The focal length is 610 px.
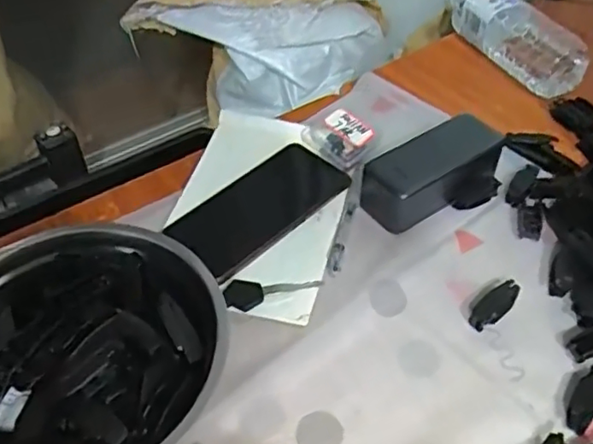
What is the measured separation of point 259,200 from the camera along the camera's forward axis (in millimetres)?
681

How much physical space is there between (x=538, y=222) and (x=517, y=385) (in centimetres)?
15.5

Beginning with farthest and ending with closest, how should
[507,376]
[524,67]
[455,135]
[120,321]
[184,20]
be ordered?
[184,20], [524,67], [455,135], [507,376], [120,321]

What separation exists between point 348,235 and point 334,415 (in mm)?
160

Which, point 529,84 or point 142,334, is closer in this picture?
point 142,334

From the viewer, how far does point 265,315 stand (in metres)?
0.474

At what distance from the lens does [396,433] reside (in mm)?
411

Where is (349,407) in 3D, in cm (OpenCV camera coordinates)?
(3.7, 13.0, 42.5)

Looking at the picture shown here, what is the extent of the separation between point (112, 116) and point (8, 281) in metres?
1.162

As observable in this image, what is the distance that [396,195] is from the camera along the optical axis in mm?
500

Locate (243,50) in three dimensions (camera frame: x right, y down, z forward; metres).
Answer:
(-0.100, -0.322, 1.139)

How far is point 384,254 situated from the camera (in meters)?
0.510

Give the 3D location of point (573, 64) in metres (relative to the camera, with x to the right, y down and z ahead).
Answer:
(0.285, -0.162, 0.622)

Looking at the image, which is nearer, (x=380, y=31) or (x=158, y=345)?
(x=158, y=345)

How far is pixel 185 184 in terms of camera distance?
567mm

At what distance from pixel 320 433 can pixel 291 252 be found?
15.4 centimetres

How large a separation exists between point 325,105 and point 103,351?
1.242 feet

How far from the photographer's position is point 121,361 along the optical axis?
38.0 centimetres

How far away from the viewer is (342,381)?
0.435 metres

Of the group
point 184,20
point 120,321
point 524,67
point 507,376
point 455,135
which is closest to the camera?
point 120,321

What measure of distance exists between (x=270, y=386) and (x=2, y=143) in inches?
42.90

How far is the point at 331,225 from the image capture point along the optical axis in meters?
0.526

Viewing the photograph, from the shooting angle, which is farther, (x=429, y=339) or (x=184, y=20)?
(x=184, y=20)
